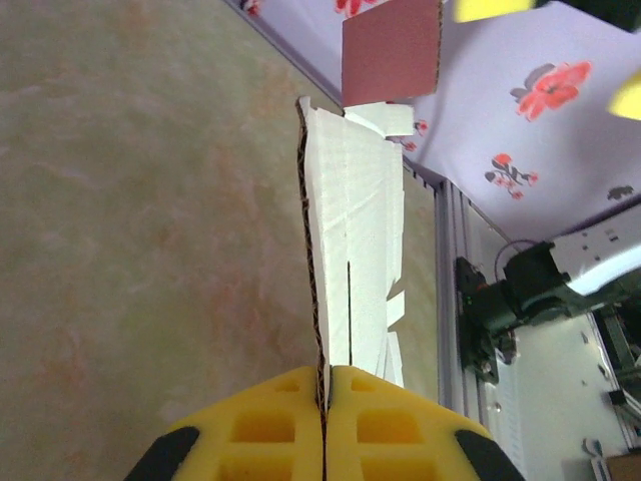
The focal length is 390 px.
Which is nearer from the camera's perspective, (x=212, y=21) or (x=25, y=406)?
(x=25, y=406)

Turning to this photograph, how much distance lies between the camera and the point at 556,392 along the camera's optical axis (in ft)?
2.17

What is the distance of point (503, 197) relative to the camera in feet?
2.65

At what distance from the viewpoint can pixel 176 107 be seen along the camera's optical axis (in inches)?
15.69

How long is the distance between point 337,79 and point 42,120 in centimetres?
52.2

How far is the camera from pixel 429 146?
0.77 meters

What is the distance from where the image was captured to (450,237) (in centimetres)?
67.0

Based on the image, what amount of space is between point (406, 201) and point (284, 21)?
369mm

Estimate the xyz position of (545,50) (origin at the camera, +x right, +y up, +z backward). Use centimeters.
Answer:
(35.4, 29.8, -61.3)

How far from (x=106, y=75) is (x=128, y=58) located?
0.04m

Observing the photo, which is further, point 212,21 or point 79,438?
point 212,21

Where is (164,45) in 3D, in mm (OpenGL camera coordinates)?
(-173, 215, -432)

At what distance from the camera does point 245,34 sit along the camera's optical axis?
0.56 meters

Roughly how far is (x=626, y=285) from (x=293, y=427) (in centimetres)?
52.7

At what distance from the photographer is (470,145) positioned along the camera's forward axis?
748 millimetres

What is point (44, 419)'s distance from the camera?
0.21m

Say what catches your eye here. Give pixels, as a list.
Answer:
- paper box (351, 220)

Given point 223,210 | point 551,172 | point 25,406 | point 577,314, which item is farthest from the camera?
point 551,172
